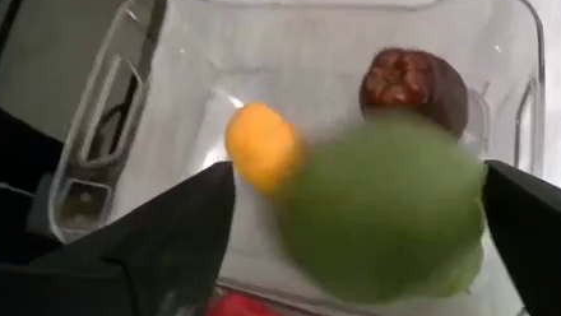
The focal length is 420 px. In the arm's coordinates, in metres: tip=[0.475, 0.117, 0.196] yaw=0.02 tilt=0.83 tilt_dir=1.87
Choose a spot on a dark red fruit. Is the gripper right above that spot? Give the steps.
Dark red fruit: pixel (416, 86)
Spot straight below the gripper: (362, 187)
Gap right in the image ≈ 0.013 m
Gap up in the image ≈ 0.089 m
Image right, in the arm's axes = (cos(yaw), sin(yaw)) = (cos(0.02), sin(0.02)) = (1.000, 0.020)
Image up, in the arm's axes = (-sin(yaw), cos(yaw)) = (-0.020, 1.000)
Move = gap right × image right + gap up × image up = 0.013 × (1.000, 0.020) + 0.089 × (-0.020, 1.000) = (0.011, 0.089) m
New position = tip + move = (0.475, 0.117) + (0.011, 0.089) = (0.486, 0.206) m
Distance to move = √(0.011² + 0.089²) = 0.090 m
Lined up (within 0.02 m)? 0.090 ≥ 0.02, so no
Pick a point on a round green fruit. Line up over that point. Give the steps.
Round green fruit: pixel (381, 213)
Spot straight below the gripper: (362, 187)
Gap right in the image ≈ 0.004 m
Gap up in the image ≈ -0.007 m
Image right, in the arm's axes = (cos(yaw), sin(yaw)) = (cos(0.02), sin(0.02)) = (1.000, 0.020)
Image up, in the arm's axes = (-sin(yaw), cos(yaw)) = (-0.020, 1.000)
Move = gap right × image right + gap up × image up = 0.004 × (1.000, 0.020) + (-0.007) × (-0.020, 1.000) = (0.004, -0.007) m
New position = tip + move = (0.475, 0.117) + (0.004, -0.007) = (0.479, 0.110) m
Distance to move = √(0.004² + (-0.007)²) = 0.008 m
Lined up before moving (within 0.02 m)? 0.008 < 0.02, so yes
